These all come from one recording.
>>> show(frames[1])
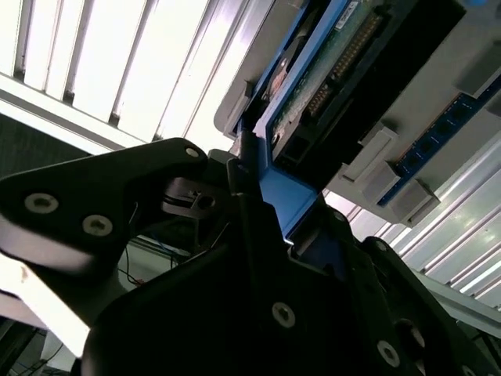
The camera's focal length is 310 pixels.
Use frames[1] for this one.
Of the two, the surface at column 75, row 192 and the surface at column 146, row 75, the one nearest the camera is the surface at column 75, row 192.
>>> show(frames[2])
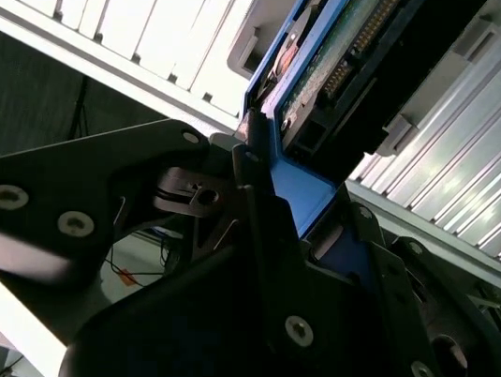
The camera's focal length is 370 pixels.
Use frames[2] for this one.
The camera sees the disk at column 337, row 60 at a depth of 11.7 cm.
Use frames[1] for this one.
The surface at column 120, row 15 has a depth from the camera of 22.1 cm.
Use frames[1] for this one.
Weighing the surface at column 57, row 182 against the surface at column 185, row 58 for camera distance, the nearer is the surface at column 57, row 182.
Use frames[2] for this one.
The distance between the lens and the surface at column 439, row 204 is 44.4 cm.
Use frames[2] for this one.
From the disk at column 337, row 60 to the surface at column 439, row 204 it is 39.0 cm.
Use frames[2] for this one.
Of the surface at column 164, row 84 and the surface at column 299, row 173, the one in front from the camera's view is the surface at column 299, row 173.
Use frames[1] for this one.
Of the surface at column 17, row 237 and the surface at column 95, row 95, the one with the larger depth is the surface at column 95, row 95.
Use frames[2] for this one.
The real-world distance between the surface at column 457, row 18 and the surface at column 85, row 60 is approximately 35.3 cm.
